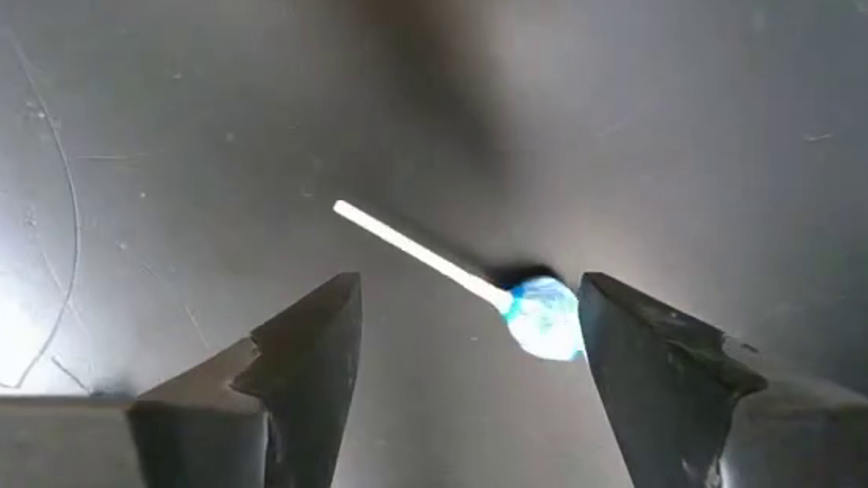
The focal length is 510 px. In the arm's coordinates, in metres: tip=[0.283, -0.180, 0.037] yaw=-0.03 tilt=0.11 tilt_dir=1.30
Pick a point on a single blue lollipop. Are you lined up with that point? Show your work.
Single blue lollipop: at (540, 316)
Going straight down, the gripper lands at: (457, 244)
Offset right in the image ~ 0.023 m
Offset up in the image ~ -0.018 m
Image right, in the arm's axes = (cos(yaw), sin(yaw)) = (cos(-0.03), sin(-0.03)) = (1.000, -0.030)
Image up, in the arm's axes = (-sin(yaw), cos(yaw)) = (0.030, 1.000)
Move = offset right * image right + offset up * image up = 0.023 * (1.000, -0.030) + (-0.018) * (0.030, 1.000) = (0.022, -0.019) m
Goal = tip + move = (0.283, -0.180) + (0.022, -0.019) = (0.305, -0.199) m
Length of the move = sqrt(0.022**2 + (-0.019)**2) = 0.029 m
Lined up (within 0.02 m)? 0.029 >= 0.02, so no
